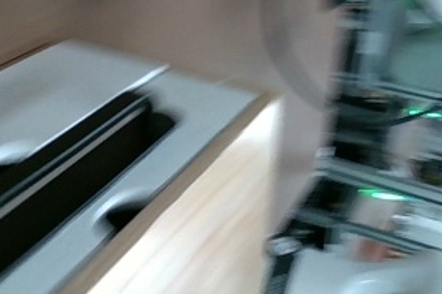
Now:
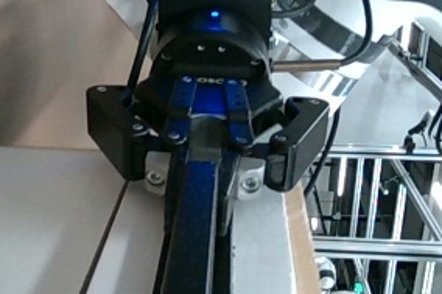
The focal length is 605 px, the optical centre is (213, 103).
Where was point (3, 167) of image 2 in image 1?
[75, 59]
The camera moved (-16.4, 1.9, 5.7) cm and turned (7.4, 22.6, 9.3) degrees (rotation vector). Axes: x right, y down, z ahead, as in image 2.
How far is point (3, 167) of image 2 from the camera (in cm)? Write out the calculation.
In image 1: (75, 59)
Lens distortion: small
With the camera's turn undone = (75, 59) rotated by (-7.4, -22.6, -9.3) degrees = (-217, 187)
Shift in x = -217 − 3 = -220 px
Pixels from centre = -217 − 213 = -430 px
Depth = (focal length × move right − pixels from centre × move ahead) ÷ shift = (605 × (-16.4) − (-430) × 5.7) ÷ (-220) = (-9922 − (-2451)) ÷ (-220) = -7471 ÷ (-220) = 34.0 cm
